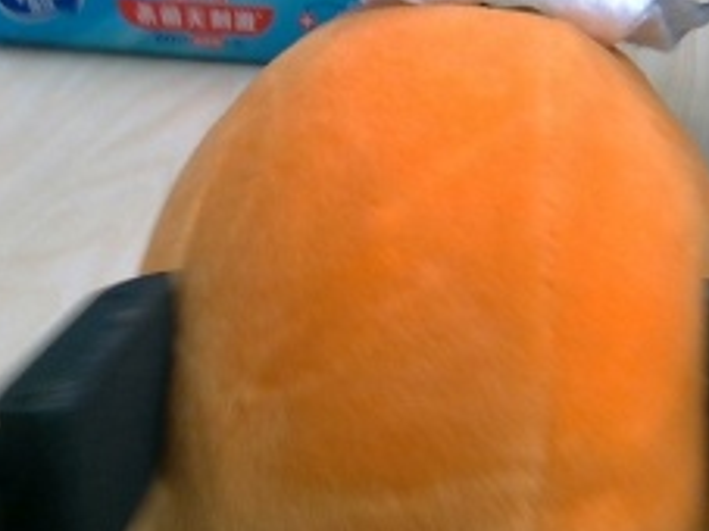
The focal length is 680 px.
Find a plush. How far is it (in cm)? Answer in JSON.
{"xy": [441, 232], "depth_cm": 7.4}
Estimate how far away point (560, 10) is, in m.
0.11
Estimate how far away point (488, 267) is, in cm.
7.3
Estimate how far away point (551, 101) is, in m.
0.08
